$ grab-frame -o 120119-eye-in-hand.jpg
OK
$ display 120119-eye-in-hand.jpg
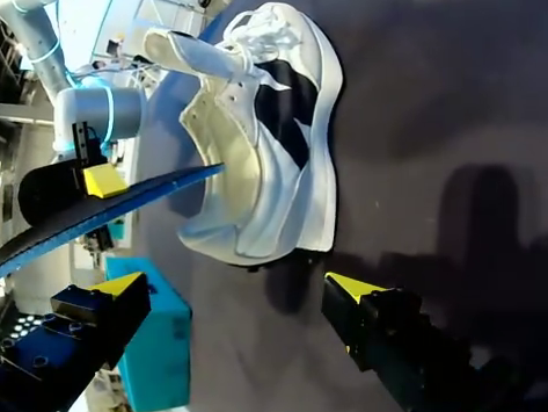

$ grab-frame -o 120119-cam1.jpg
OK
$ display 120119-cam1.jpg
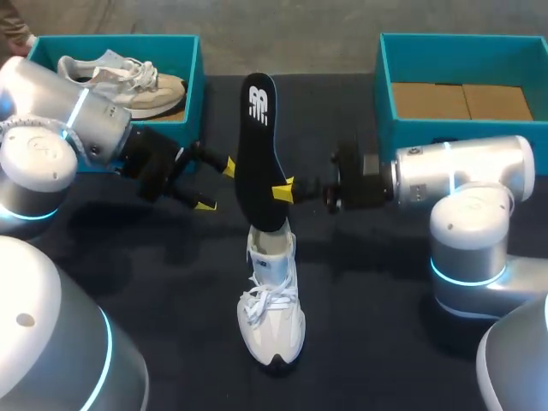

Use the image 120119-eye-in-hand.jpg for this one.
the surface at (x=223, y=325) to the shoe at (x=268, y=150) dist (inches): 11
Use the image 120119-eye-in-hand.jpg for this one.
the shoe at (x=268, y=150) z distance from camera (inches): 7
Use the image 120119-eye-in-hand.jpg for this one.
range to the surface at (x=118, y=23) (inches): 87
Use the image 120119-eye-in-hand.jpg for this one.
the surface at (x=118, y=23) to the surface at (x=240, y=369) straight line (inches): 157
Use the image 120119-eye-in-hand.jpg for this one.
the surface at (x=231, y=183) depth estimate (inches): 8
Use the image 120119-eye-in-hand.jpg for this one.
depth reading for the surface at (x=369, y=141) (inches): 8
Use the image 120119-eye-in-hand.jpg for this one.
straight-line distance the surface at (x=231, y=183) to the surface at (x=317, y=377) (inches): 8
